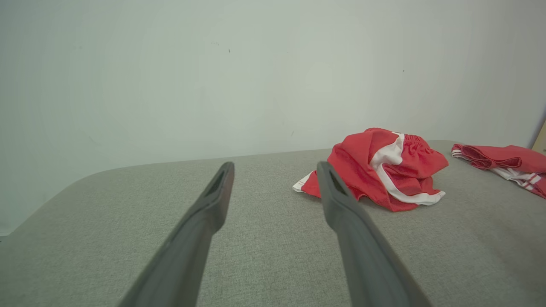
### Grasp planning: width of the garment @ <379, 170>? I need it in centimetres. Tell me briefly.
The physical width of the garment @ <379, 170> comes out to 15.6 cm.

